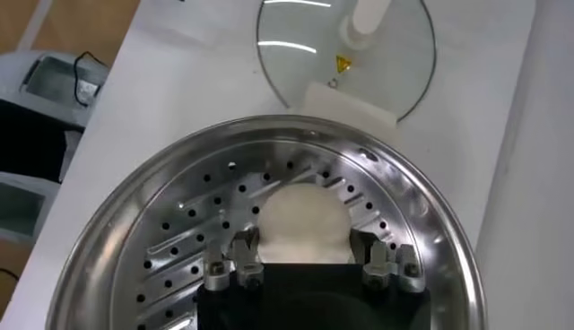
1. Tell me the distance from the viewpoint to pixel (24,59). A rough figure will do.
84 centimeters.
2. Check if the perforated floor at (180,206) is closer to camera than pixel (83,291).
No.
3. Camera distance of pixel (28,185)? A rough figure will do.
81 centimeters.
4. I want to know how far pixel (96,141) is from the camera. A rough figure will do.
39 centimeters.
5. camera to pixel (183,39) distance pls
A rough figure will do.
42 centimeters.
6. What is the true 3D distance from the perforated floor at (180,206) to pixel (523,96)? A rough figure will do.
55 centimeters.
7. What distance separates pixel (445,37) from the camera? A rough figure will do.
47 centimeters.
